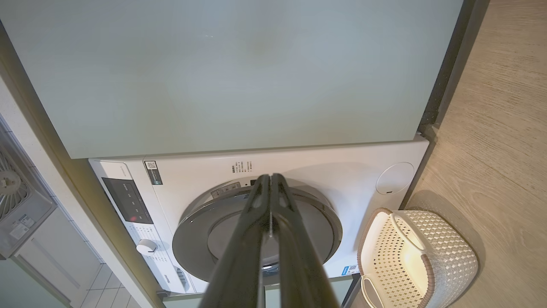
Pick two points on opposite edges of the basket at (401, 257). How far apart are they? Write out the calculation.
Physical size ≈ 31.7 cm
Edges: (357, 257), (476, 257)
Size in pixels = 476 - 357 = 119 px
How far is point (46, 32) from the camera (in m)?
0.301
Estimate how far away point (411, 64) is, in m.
0.401
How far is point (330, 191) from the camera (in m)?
0.550
